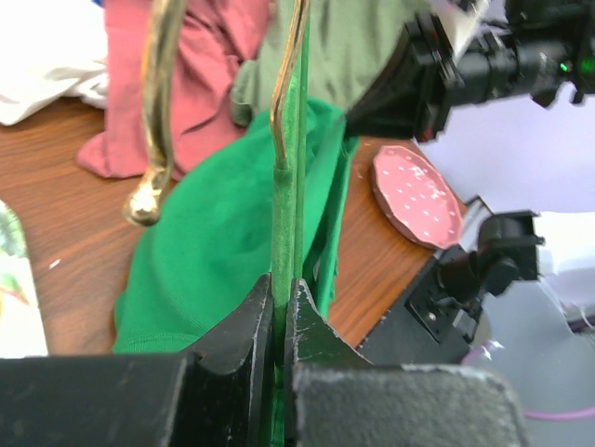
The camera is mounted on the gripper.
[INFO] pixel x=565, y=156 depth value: 636 mm
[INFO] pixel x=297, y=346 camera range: 80 mm
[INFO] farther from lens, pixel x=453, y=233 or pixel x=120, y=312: Pixel x=453, y=233
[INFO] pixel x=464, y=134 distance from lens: 725 mm
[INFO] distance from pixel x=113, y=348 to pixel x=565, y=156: 742 mm
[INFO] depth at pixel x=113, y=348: 274 mm
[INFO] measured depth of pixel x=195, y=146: 385 mm
